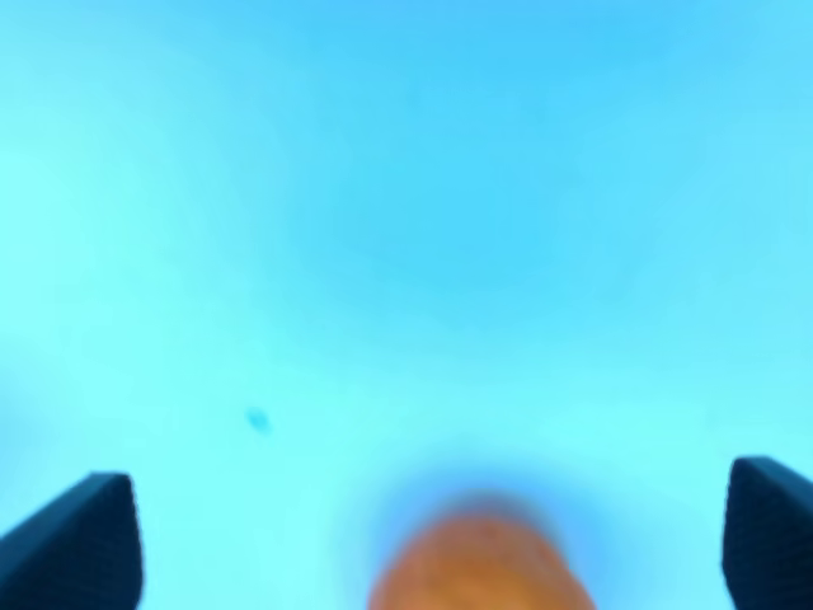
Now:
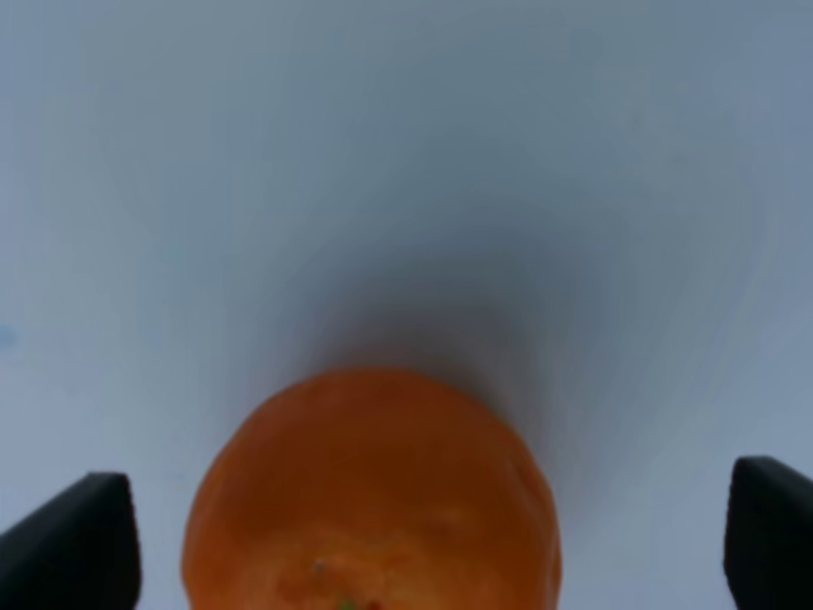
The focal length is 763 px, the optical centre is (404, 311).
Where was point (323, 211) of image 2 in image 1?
[501, 430]
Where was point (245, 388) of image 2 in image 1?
[409, 524]
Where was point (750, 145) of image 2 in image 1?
hidden
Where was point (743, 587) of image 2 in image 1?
on the gripper
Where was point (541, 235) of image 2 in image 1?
[626, 485]
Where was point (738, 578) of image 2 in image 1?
on the gripper
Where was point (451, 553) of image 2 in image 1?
out of view
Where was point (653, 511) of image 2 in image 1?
out of view
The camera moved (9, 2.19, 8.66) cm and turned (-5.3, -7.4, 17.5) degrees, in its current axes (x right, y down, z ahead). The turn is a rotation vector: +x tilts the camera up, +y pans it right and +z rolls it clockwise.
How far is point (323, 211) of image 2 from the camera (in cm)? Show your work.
In image 1: (501, 430)
Lens distortion: small
Without the rotation = (501, 430) rotated by (5.3, 7.4, -17.5) degrees = (622, 311)
Parallax in x = 622 - 323 = 299 px
Pixels from centre = 622 - 404 = 218 px
Depth = (focal length · move right - pixels from centre · move ahead) / parallax = (763 · 9 - 218 · 8.66) / 299 = (6867 - 1887.88) / 299 = 4979.12 / 299 = 16.7 cm
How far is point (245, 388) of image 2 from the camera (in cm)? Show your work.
In image 1: (409, 524)
Lens distortion: small
Without the rotation = (409, 524) rotated by (5.3, 7.4, -17.5) degrees = (559, 427)
Parallax in x = 559 - 245 = 314 px
Pixels from centre = 559 - 404 = 155 px
Depth = (focal length · move right - pixels from centre · move ahead) / parallax = (763 · 9 - 155 · 8.66) / 314 = (6867 - 1342.3) / 314 = 5524.7 / 314 = 17.6 cm
